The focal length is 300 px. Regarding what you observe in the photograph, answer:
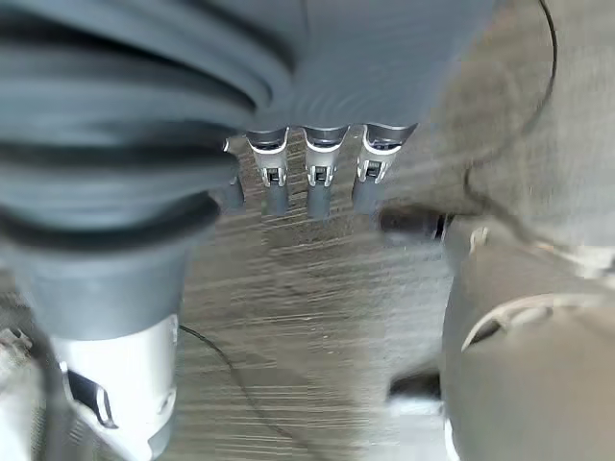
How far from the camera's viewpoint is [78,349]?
0.065 meters

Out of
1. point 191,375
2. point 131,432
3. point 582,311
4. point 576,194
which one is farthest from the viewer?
point 191,375

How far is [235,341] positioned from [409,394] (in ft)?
1.322

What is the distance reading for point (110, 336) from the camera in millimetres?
66

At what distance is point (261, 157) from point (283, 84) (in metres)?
0.073

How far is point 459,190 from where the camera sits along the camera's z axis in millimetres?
534

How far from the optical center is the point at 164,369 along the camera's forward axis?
0.267 ft

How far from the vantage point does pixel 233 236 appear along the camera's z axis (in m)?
0.668

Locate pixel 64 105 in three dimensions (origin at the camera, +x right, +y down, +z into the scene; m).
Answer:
(-0.031, -0.019, 0.041)

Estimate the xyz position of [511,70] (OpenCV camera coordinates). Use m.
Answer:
(0.344, -0.277, 0.474)

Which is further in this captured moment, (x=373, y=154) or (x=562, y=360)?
(x=562, y=360)

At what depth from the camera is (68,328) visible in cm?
6.2

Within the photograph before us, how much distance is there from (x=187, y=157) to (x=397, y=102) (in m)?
0.060

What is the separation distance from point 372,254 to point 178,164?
57.2 cm

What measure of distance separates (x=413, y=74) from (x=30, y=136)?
78mm

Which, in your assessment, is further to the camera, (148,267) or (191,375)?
(191,375)

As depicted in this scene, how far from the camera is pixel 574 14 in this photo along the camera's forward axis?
0.436 m

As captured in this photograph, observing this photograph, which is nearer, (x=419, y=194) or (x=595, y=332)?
(x=595, y=332)

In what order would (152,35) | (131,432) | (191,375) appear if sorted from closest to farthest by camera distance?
(152,35), (131,432), (191,375)

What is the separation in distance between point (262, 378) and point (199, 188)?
74.7cm

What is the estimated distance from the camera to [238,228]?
2.165 ft

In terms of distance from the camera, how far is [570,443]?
0.134 metres

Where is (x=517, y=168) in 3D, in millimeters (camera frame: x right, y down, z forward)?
(373, -129, 504)
